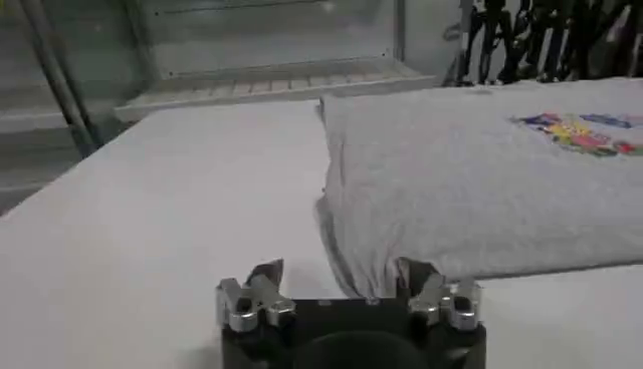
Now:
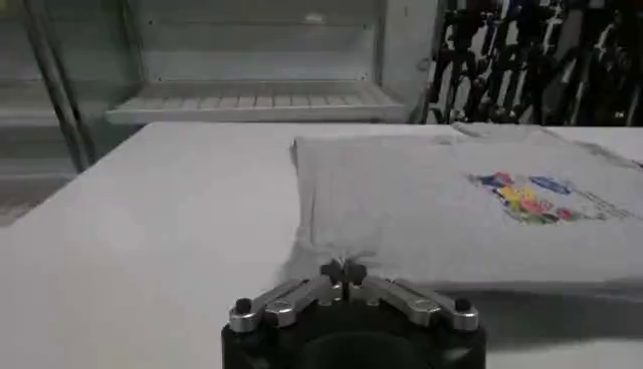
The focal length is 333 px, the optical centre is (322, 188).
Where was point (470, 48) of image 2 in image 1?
[504, 8]
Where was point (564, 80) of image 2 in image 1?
[611, 38]
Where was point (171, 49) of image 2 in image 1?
[179, 41]
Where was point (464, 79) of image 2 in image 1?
[500, 43]
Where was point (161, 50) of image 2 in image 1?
[169, 43]
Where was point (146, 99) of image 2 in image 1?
[157, 93]
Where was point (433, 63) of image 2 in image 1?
[465, 28]
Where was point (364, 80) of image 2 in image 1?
[385, 57]
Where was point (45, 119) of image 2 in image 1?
[51, 122]
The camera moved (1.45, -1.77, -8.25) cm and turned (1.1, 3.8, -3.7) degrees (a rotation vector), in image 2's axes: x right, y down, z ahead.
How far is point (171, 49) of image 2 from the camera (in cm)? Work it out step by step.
Match in image 1: (179, 41)
Lens distortion: small
With the camera's turn undone = (179, 41) rotated by (-1.1, -3.8, 3.7) degrees = (163, 34)
Shift in y = 34 - 49 = -15 px
Pixels from centre = 34 - 188 = -154 px
Depth = (focal length × move down - pixels from centre × move ahead) / shift = (333 × (-1.77) - (-154) × (-8.25)) / (-15) = (-589.41 - 1270.5) / (-15) = -1859.91 / (-15) = 124.0 cm
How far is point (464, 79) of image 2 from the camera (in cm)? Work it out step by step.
Match in image 1: (500, 43)
Lens distortion: small
With the camera's turn undone = (500, 43) rotated by (-1.1, -3.8, 3.7) degrees = (480, 66)
Shift in x = 480 - 464 = 16 px
Pixels from centre = 480 - 322 = 158 px
Depth = (focal length × move right - pixels from centre × move ahead) / shift = (333 × 1.45 - 158 × (-8.25)) / 16 = (482.85 - (-1303.5)) / 16 = 1786.35 / 16 = 111.6 cm
